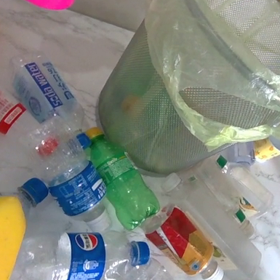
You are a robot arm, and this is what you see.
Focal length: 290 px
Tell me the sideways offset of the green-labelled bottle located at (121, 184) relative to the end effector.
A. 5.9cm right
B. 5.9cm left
B.
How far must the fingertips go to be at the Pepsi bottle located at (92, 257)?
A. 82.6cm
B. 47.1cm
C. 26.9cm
C.
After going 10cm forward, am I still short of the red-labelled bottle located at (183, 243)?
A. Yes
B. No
A.
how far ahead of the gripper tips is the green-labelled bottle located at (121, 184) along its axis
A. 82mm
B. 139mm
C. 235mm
C.
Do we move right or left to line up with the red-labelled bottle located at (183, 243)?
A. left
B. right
B.
